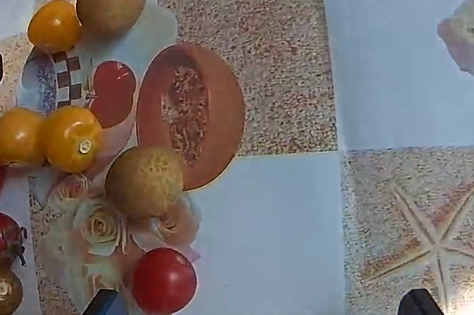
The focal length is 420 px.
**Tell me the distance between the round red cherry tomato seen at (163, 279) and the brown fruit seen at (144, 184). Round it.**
3 centimeters

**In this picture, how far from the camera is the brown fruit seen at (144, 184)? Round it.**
13 centimeters

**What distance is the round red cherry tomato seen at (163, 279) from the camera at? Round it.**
13 centimeters

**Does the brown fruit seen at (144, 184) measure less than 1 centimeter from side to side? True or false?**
False

